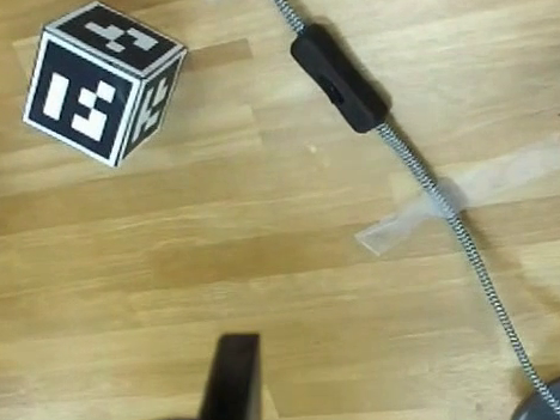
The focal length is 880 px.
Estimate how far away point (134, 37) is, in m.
0.45
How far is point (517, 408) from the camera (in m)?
0.54
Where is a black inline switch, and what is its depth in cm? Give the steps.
Pixel: (318, 50)
Edge pixels: (300, 32), (378, 124)
Size in pixels = √((378 − 300)² + (124 − 32)²) = 121 px
Physical size ≈ 6.0 cm
Distance = focal length × physical size / size in pixels = 880 × 6.0 / 121 = 43.6 cm
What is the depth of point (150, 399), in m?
0.60
